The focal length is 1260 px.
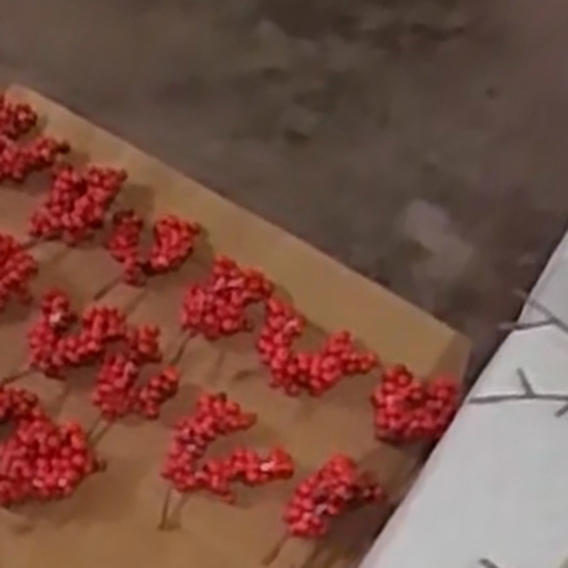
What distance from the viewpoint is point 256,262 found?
32.39 inches

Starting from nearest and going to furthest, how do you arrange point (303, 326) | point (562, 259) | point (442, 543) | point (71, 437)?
point (442, 543), point (562, 259), point (71, 437), point (303, 326)

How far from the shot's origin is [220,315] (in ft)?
2.60

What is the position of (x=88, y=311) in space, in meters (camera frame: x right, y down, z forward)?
(-0.122, 0.017, 0.784)

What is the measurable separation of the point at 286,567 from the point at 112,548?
98 mm

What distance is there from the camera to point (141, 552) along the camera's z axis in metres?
0.69

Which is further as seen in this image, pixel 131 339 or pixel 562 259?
pixel 131 339

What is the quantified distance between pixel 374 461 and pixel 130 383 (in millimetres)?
153

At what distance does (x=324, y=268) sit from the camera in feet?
2.68

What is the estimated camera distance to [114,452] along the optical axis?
0.74m

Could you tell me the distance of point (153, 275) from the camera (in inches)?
32.28

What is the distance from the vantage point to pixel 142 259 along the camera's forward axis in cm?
82.2

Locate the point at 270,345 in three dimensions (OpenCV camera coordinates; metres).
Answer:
(-0.009, 0.038, 0.789)

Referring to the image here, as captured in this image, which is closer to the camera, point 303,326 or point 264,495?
point 264,495

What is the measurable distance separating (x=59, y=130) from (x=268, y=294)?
7.69 inches

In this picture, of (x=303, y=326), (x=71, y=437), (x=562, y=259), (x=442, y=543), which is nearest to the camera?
(x=442, y=543)

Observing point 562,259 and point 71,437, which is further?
point 71,437

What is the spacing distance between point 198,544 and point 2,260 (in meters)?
0.23

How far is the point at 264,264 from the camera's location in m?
0.82

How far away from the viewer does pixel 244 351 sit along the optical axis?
2.610 ft

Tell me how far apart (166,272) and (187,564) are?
8.21 inches

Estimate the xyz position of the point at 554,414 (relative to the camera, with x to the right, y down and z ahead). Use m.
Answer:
(0.093, 0.045, 0.444)
